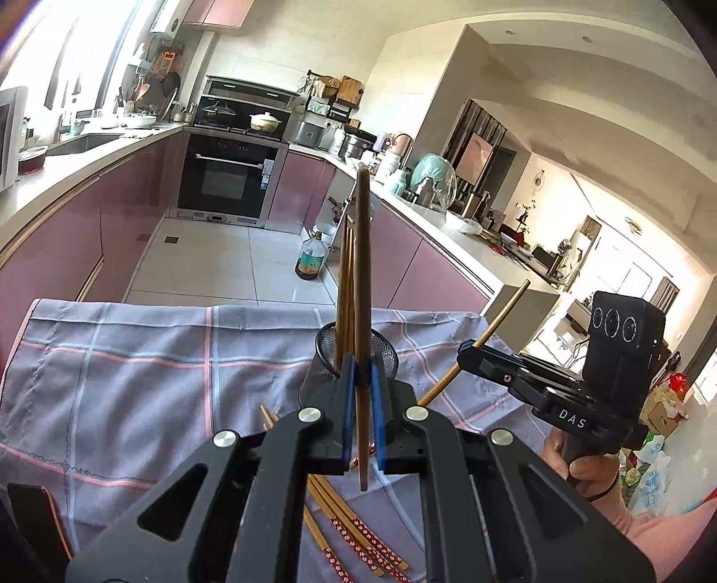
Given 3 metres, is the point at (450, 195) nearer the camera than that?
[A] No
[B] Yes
[B]
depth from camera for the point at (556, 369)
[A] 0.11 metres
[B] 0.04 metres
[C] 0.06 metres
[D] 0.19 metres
[D]
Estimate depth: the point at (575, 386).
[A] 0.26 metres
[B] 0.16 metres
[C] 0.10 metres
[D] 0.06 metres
[B]
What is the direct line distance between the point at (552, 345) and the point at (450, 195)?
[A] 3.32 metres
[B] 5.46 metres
[A]
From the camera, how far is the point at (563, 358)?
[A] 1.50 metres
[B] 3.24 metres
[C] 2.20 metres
[B]
